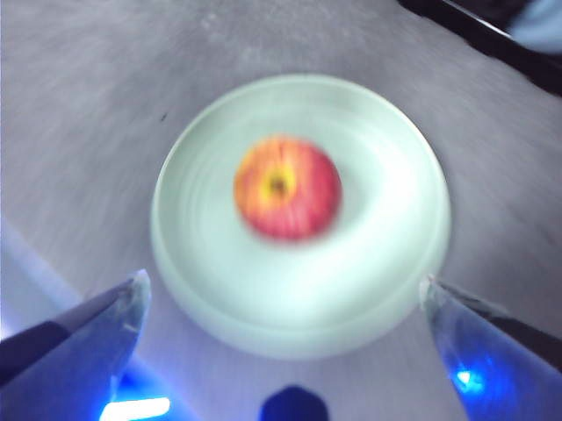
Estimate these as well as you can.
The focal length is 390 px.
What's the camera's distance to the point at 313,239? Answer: Somewhere near 286 millimeters.
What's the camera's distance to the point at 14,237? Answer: Somewhere near 311 millimeters.
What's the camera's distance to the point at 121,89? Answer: Somewhere near 342 millimeters.
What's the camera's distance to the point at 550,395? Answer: Somewhere near 70 millimeters.
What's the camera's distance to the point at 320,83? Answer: Somewhere near 310 millimeters.
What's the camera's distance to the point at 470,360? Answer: Somewhere near 93 millimeters.
